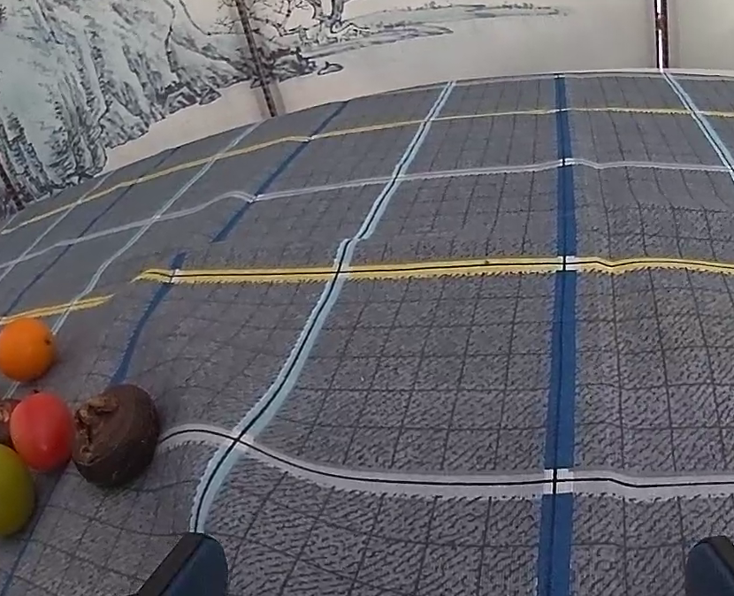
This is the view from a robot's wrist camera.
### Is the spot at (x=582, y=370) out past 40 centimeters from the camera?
no

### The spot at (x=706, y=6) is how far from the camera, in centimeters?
48.0

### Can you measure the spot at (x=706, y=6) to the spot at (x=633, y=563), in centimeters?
64.0

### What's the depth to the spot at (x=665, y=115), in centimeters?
34.7

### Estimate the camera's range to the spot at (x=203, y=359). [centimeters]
23.8

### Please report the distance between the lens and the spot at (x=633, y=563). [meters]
0.115

